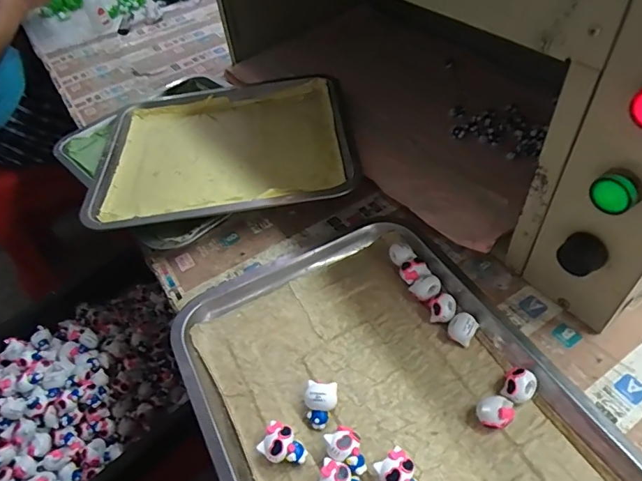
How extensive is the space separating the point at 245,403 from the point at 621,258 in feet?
1.01

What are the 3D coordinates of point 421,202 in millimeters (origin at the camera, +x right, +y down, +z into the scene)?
(108, -41, 496)

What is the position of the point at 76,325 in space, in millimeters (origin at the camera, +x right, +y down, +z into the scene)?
(-357, 124, 669)

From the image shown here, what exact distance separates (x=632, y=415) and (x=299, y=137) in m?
0.44

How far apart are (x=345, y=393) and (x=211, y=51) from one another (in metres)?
0.69

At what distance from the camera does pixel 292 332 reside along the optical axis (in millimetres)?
416

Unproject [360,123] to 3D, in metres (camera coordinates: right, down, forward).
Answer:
(0.050, -0.149, 0.584)

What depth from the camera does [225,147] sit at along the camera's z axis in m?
0.60

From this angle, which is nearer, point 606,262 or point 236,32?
point 606,262

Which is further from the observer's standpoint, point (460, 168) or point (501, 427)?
point (460, 168)

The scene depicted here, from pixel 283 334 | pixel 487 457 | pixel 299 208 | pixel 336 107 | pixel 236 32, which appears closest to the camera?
pixel 487 457

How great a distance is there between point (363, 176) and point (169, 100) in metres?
0.34

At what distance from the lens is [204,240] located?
0.51 metres

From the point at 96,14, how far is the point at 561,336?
104.6 centimetres

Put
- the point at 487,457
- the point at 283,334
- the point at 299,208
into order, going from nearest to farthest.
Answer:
1. the point at 487,457
2. the point at 283,334
3. the point at 299,208

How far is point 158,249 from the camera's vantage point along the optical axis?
0.50m

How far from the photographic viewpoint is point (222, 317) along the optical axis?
0.43m

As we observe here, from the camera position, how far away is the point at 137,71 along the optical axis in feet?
2.78

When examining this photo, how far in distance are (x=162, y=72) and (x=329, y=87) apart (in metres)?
0.36

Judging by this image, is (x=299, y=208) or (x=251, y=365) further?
(x=299, y=208)

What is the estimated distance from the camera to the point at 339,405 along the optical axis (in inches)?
14.44

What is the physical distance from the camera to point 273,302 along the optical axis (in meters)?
0.44

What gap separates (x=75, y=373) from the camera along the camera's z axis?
0.57 metres
